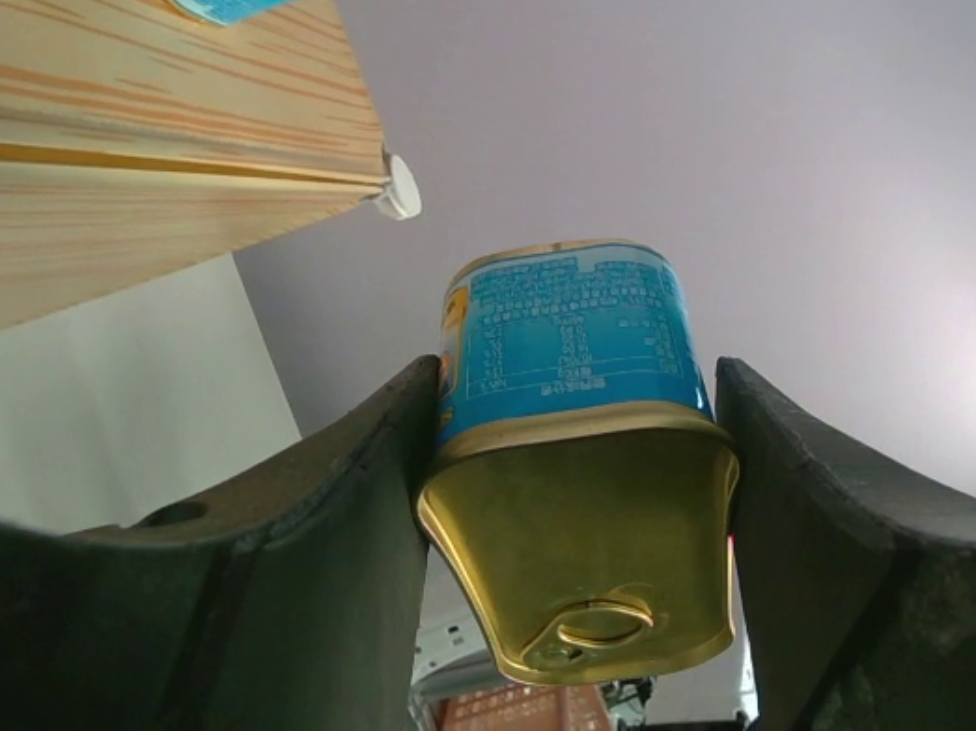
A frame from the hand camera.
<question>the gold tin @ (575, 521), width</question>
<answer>About 4.8 cm.</answer>
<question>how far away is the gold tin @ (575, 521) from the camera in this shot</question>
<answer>About 12.7 cm.</answer>
